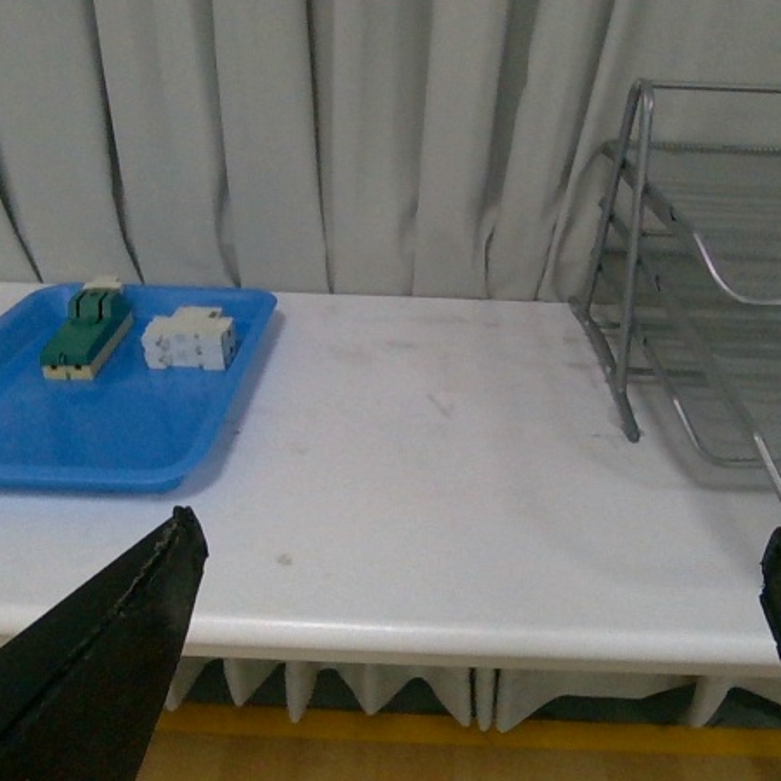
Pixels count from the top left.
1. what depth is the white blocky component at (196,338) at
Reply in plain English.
Relative to the camera, the white blocky component at (196,338) sits at a depth of 65.1 centimeters.
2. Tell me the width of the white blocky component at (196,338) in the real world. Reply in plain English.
The true width of the white blocky component at (196,338) is 8.5 centimeters.
